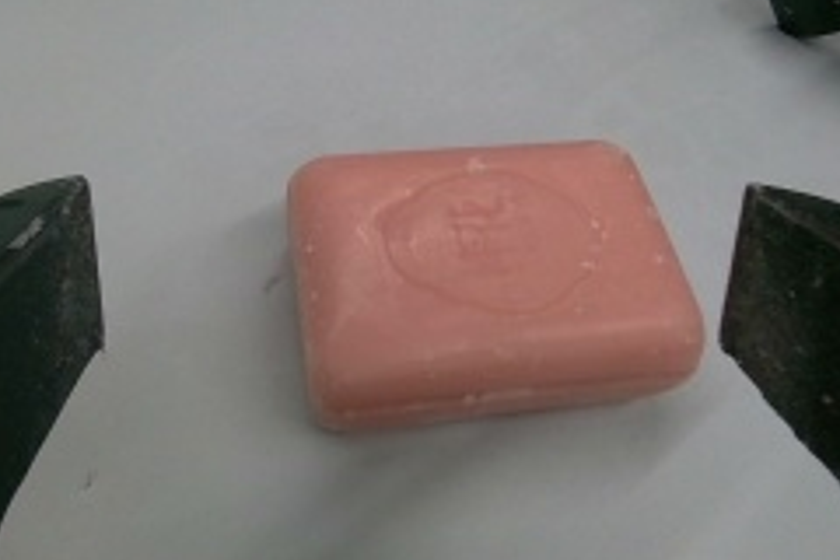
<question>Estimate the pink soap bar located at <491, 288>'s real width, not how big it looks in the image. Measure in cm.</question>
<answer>I'd estimate 5.2 centimeters.</answer>
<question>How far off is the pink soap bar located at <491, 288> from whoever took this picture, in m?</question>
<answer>Around 0.139 meters.</answer>
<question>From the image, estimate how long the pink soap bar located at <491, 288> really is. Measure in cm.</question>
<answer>It measures roughly 7.3 centimeters.</answer>
